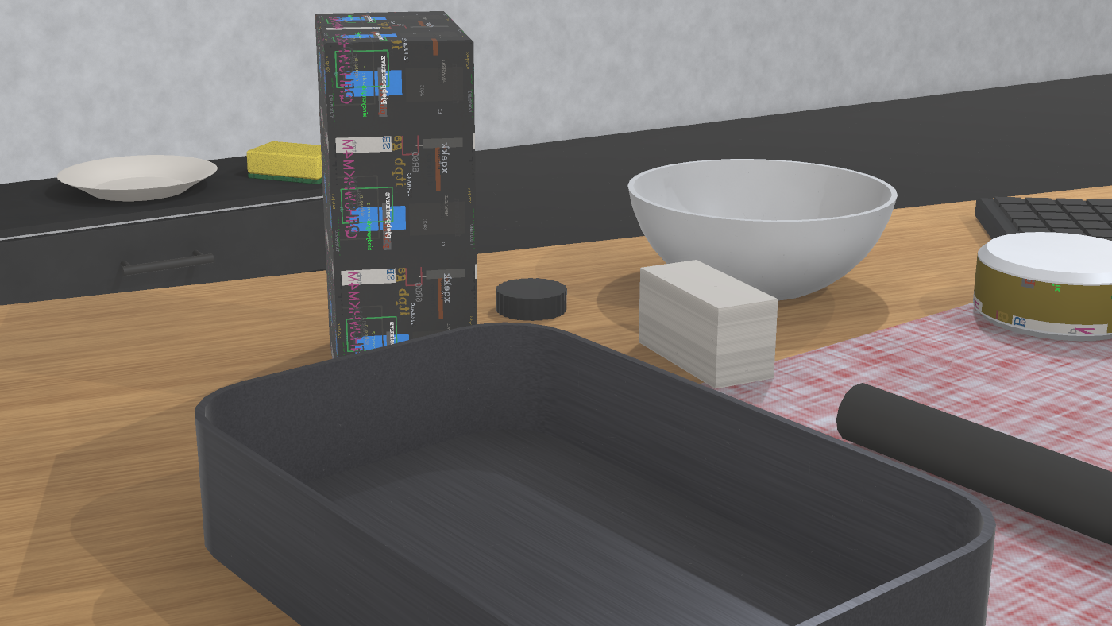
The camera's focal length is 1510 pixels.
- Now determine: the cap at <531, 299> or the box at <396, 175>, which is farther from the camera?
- the cap
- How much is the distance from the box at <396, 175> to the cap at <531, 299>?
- 0.166 m
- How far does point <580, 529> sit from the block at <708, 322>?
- 0.169 m
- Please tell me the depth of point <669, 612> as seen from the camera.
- 0.484 m
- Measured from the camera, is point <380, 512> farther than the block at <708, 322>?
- no
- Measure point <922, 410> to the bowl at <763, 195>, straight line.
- 0.316 m
